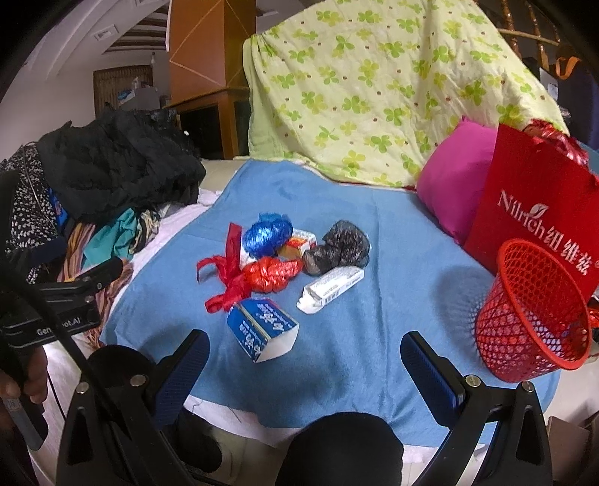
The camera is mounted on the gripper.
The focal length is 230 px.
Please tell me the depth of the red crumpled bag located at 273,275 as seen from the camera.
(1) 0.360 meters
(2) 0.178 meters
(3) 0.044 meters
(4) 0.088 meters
(1) 0.360 meters
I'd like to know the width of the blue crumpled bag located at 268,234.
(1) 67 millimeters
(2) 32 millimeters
(1) 67 millimeters
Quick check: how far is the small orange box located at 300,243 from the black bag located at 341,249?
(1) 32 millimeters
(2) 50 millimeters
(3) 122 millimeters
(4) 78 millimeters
(4) 78 millimeters
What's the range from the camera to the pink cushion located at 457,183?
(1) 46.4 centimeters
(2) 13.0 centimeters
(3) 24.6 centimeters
(1) 46.4 centimeters
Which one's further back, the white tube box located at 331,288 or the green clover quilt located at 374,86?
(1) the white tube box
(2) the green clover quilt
(2) the green clover quilt
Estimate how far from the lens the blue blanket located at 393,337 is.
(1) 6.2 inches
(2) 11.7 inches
(2) 11.7 inches
